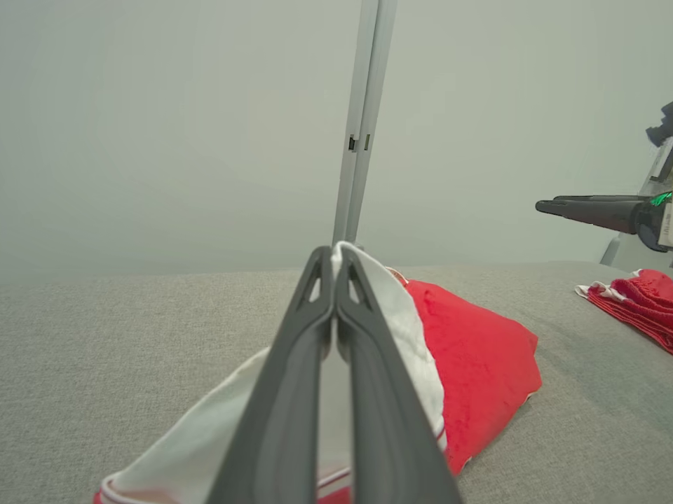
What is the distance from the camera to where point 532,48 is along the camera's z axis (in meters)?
0.713

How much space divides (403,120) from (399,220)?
22.9cm

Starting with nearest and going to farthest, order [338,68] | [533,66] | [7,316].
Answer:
[7,316]
[338,68]
[533,66]

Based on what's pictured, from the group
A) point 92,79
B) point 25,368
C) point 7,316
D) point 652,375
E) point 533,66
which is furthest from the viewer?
point 533,66

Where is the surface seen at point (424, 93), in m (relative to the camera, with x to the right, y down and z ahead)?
(0.177, -0.323, 0.688)

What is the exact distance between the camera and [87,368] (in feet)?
0.851

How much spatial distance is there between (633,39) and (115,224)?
47.63 inches

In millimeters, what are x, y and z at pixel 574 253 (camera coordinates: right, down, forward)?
(740, 4, 1084)

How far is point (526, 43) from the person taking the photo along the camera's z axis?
0.702 metres

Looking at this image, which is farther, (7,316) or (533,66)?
(533,66)

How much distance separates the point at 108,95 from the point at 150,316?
1.345ft

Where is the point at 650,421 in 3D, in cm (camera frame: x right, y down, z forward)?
(26.3, 14.3, 28.9)

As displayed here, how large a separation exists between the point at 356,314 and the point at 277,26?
24.25 inches

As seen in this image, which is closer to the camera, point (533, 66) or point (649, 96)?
point (533, 66)

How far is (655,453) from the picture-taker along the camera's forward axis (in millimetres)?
262

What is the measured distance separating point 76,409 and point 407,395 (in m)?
0.268

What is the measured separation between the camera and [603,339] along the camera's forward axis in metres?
0.385

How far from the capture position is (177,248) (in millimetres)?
668

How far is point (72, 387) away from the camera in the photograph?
0.797 feet

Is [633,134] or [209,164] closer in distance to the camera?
[209,164]

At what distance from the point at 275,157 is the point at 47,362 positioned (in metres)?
0.483

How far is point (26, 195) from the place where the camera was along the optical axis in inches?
21.37

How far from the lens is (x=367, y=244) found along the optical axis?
0.820 metres
